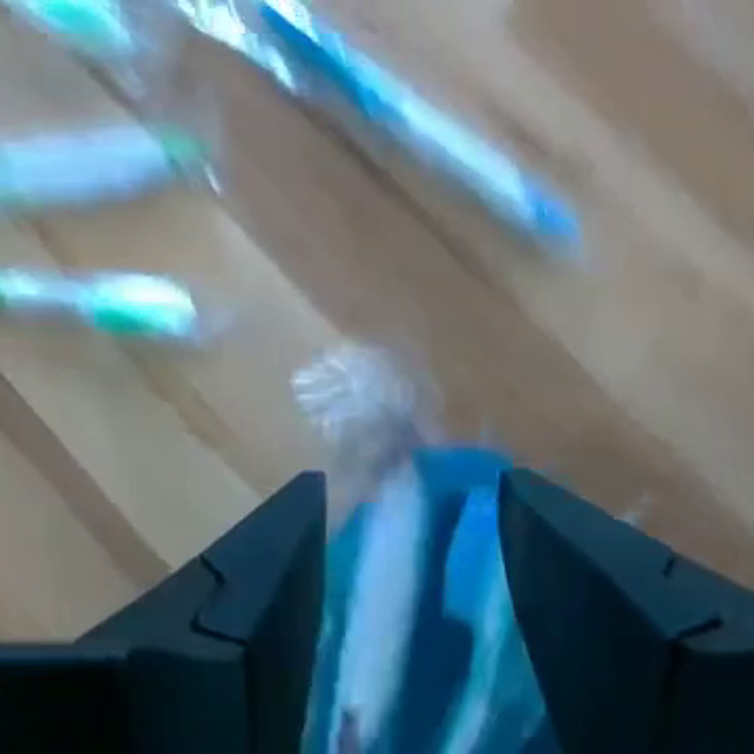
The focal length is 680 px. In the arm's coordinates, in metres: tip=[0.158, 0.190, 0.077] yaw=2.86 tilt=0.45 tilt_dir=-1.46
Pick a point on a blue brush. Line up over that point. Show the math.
Blue brush: at (413, 549)
Going straight down, the gripper lands at: (453, 454)
Gap right in the picture ≈ -0.011 m
Gap up in the picture ≈ -0.026 m
Picture right, in the arm's axes = (cos(yaw), sin(yaw)) = (cos(2.86), sin(2.86)) = (-0.961, 0.278)
Picture up, in the arm's axes = (-sin(yaw), cos(yaw)) = (-0.278, -0.961)
Move = gap right × picture right + gap up × picture up = -0.011 × (-0.961, 0.278) + (-0.026) × (-0.278, -0.961) = (0.018, 0.022) m
Target = tip + move = (0.158, 0.190) + (0.018, 0.022) = (0.176, 0.212) m
Length of the move = √(0.018² + 0.022²) = 0.028 m
Lined up to begin with (within 0.02 m)? 0.028 ≥ 0.02, so no
